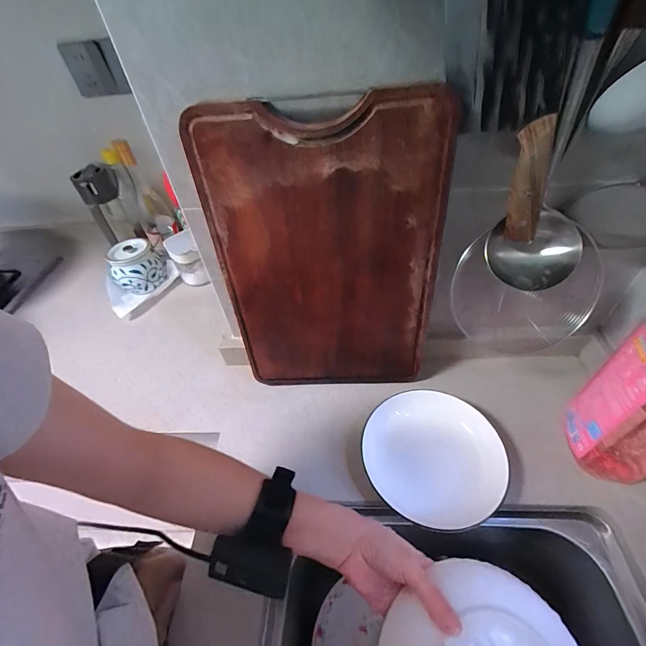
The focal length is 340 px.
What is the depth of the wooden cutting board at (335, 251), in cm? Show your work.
Edge pixels: (374, 88), (372, 383)
Physical span: about 37.1 cm
Span in the image = sqrt((374 - 372)^2 + (383 - 88)^2) = 295 px
Depth = focal length * physical span / span in the image = 340 * 37.1 / 295 = 42.8 cm
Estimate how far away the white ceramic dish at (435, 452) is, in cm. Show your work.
Edge pixels: (362, 462), (509, 462)
Physical span: about 19.2 cm
Span in the image = 509 - 362 = 147 px
Depth = focal length * physical span / span in the image = 340 * 19.2 / 147 = 44.4 cm
